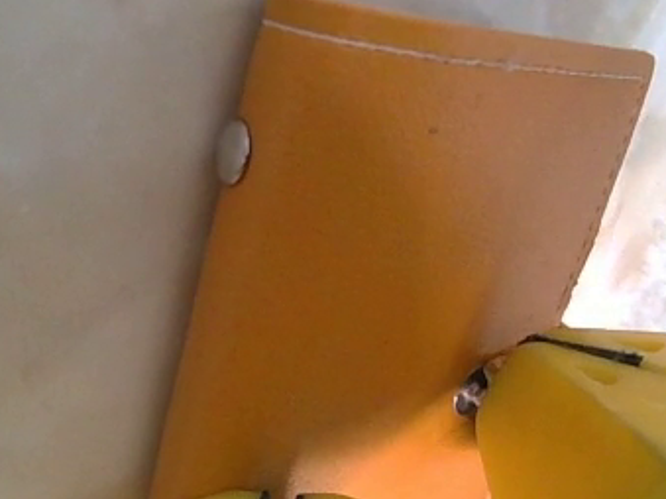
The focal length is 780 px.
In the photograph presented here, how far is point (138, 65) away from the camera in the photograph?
0.068m

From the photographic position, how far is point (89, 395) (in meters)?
0.081

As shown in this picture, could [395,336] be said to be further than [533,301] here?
No

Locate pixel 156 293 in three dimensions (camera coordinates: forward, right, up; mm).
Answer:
(82, -19, -5)

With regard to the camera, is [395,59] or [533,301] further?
[533,301]

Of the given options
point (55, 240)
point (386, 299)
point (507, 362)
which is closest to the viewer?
point (55, 240)

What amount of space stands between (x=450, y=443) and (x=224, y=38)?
73mm

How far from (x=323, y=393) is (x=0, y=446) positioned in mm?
35

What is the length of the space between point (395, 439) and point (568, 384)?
24mm

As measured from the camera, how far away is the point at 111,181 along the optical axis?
2.80 inches

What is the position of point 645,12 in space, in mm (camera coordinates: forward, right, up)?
(150, 59, 45)

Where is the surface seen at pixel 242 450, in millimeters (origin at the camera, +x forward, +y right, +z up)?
(86, -10, -23)

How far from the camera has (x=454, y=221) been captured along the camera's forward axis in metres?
0.092

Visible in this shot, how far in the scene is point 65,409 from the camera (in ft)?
0.259

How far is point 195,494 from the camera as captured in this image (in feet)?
0.285

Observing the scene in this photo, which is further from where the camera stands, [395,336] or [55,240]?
[395,336]

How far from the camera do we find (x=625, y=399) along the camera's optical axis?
9.2 cm

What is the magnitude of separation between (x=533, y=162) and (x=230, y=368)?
0.047 m

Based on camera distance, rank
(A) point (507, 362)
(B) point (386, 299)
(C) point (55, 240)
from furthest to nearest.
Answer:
(A) point (507, 362)
(B) point (386, 299)
(C) point (55, 240)

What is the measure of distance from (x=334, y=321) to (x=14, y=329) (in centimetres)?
3.4

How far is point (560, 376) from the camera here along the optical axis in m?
0.098

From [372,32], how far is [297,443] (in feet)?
0.155

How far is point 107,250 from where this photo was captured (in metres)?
0.074
